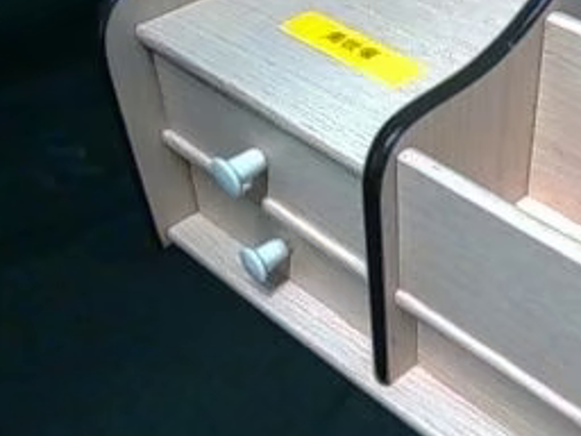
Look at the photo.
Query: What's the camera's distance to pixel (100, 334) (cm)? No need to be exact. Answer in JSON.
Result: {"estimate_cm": 31}
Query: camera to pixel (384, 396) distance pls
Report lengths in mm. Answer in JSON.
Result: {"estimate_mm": 268}
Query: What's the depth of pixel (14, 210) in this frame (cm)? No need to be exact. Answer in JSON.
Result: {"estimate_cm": 36}
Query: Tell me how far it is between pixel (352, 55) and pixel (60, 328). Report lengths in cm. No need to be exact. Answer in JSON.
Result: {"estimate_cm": 13}
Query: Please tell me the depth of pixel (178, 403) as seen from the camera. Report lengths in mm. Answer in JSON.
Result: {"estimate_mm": 280}
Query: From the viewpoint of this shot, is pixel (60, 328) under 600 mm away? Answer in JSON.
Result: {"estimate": true}
